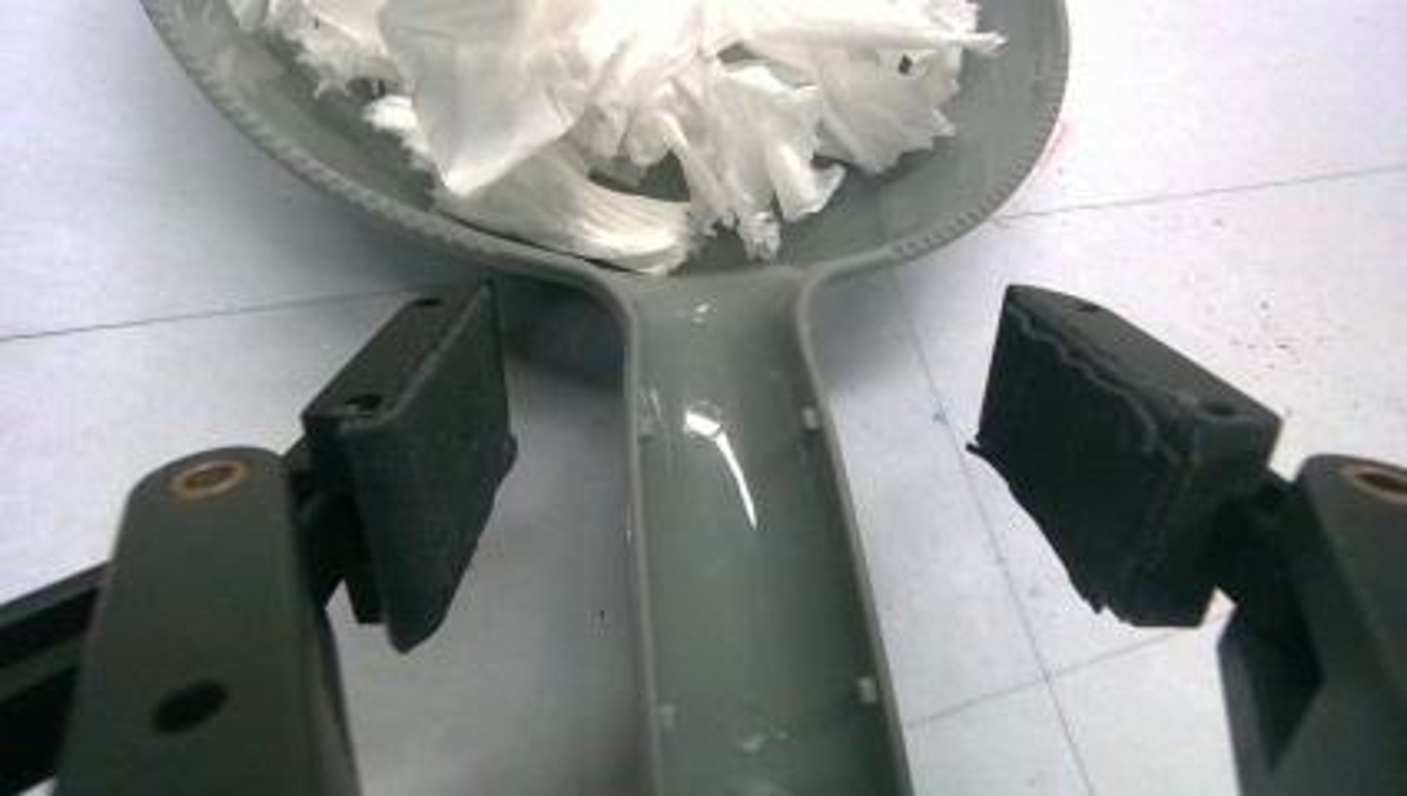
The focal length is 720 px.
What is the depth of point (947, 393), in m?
0.144
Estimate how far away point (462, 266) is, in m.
0.133
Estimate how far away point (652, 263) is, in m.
0.109
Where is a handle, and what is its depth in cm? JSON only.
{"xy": [768, 721], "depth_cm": 7.5}
